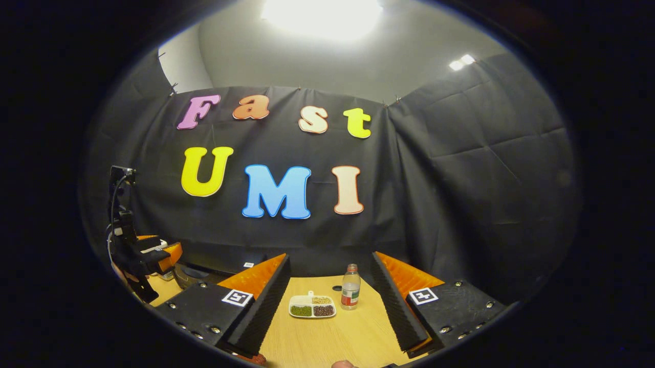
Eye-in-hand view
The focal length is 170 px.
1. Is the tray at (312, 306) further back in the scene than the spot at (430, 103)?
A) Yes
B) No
B
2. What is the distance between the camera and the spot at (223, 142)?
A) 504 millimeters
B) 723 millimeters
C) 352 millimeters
B
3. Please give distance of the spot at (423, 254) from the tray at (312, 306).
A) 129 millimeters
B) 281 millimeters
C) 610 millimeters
C
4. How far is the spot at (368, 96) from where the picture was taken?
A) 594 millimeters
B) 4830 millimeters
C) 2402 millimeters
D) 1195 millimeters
D
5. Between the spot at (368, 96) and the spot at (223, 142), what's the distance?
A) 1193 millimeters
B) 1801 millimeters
A
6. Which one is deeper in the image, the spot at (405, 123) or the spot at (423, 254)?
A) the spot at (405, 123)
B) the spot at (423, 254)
A
